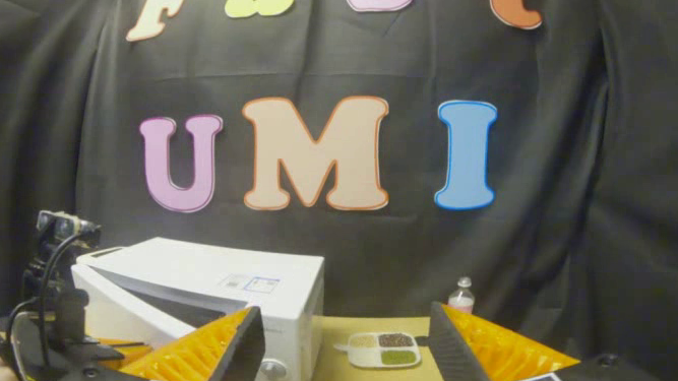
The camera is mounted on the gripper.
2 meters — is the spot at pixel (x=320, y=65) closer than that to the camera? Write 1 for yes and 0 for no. 1
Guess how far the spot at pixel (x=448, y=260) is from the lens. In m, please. Around 0.814 meters.
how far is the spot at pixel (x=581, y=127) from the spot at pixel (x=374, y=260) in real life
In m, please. Around 0.754 meters.
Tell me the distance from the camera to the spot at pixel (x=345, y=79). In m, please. Around 0.795 meters.
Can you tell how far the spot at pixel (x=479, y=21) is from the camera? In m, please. Around 0.754 meters.
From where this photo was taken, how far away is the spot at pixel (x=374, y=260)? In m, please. Around 0.822 meters.
